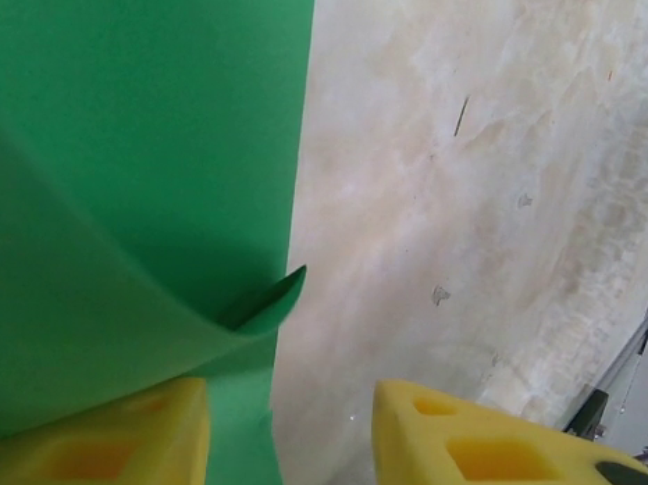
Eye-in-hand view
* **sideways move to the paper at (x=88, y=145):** Left 0.024 metres
